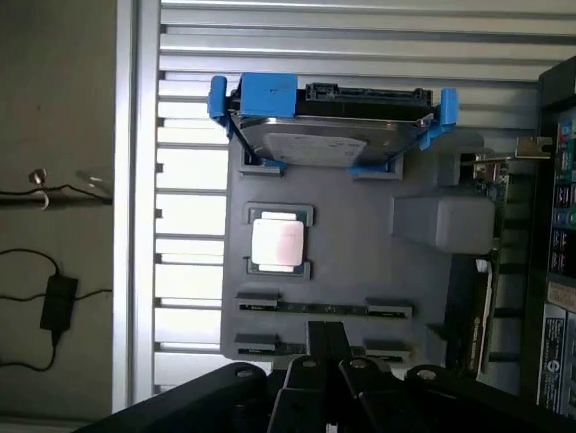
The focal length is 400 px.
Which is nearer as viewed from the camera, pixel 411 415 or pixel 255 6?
pixel 411 415

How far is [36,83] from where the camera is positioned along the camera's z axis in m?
1.226

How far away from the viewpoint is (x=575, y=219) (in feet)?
0.959

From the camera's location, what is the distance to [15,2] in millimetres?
1224

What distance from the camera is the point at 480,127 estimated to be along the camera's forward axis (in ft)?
1.118

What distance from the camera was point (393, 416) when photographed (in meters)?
0.080

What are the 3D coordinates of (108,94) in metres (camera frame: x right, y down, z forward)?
(-0.546, -0.371, 1.211)

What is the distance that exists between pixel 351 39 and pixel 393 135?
0.176 metres

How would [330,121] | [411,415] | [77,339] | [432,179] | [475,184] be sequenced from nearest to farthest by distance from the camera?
[411,415] < [330,121] < [475,184] < [432,179] < [77,339]

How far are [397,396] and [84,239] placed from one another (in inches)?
51.13

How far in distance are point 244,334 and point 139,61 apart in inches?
10.14

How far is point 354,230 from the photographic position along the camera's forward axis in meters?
0.337

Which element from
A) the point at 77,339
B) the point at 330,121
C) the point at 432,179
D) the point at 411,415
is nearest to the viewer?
the point at 411,415

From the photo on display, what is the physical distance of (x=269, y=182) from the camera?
13.35 inches

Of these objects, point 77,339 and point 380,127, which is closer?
point 380,127

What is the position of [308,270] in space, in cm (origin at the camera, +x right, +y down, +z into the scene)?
(1.7, 4.5, 32.9)

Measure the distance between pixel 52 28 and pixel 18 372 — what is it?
42.45 inches

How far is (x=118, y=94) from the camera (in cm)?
34.8

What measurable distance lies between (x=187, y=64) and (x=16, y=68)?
1.202m

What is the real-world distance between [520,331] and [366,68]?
0.268 metres

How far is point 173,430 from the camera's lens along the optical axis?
3.29 inches

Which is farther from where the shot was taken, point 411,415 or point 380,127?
point 380,127

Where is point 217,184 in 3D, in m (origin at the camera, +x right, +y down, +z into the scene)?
(-0.062, -0.028, 0.349)
